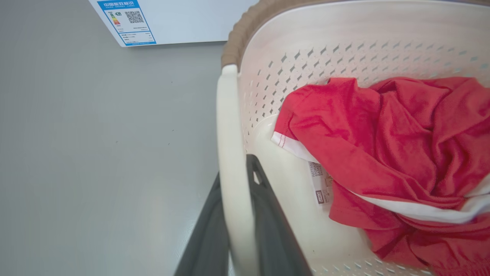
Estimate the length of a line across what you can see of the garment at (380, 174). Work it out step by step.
Actual size ≈ 19.7 cm
Edges: (380, 82), (380, 257)
Apparent size = 257 - 82 = 175 px
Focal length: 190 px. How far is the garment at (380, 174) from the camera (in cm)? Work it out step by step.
Distance = focal length · actual size / apparent size = 190 · 19.7 / 175 = 21.4 cm
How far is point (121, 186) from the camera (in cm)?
23.1
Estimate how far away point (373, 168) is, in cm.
18.8
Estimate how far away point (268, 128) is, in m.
0.247
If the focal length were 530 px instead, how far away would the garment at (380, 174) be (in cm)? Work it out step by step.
Distance = focal length · actual size / apparent size = 530 · 19.7 / 175 = 59.7 cm
